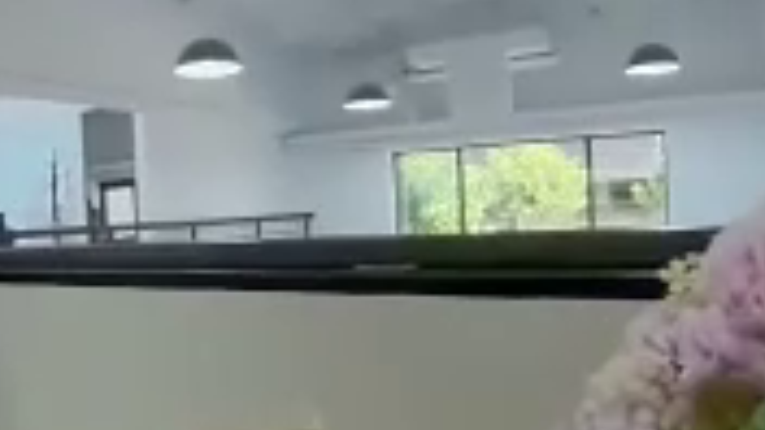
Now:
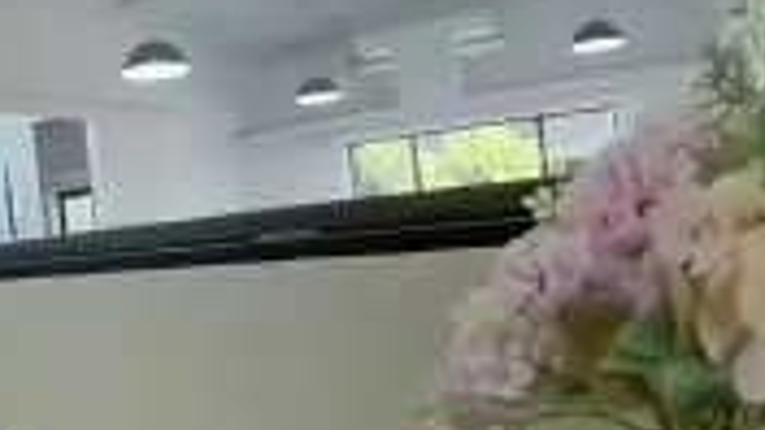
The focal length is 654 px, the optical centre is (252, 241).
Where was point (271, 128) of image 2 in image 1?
[318, 131]
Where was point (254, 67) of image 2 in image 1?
[305, 70]
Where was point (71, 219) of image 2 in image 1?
[112, 209]
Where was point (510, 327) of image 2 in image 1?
[643, 397]
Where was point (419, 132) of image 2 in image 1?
[465, 145]
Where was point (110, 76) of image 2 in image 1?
[163, 71]
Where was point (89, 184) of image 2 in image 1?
[132, 175]
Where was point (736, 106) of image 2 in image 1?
out of view
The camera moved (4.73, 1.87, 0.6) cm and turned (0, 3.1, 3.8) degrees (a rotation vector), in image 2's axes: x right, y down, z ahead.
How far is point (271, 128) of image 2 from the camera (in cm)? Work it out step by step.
Same point in image 1: (318, 131)
Lens distortion: small
Without the rotation = (318, 131) rotated by (0, -3.1, -3.8) degrees = (275, 128)
Disparity in x = 275 - 271 = 4 px, too small to triangulate
Depth ≈ 629.5 cm
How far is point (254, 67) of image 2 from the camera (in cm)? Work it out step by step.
Same point in image 1: (305, 70)
Lens distortion: small
Without the rotation = (305, 70) rotated by (0, -3.1, -3.8) degrees = (258, 68)
Disparity in x = 258 - 254 = 4 px, too small to triangulate
Depth ≈ 627.2 cm
